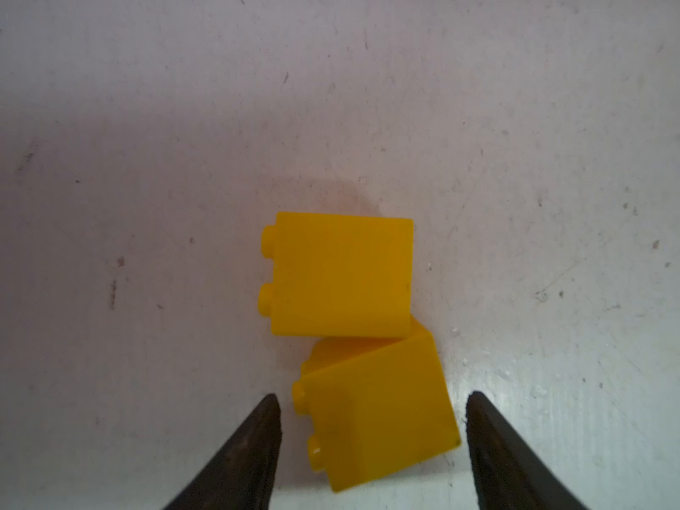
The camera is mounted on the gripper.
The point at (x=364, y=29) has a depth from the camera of 110 mm.
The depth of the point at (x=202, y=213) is 112 mm.
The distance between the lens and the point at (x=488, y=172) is 106 mm.
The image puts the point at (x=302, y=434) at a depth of 111 mm.
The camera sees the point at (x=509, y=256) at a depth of 106 mm.
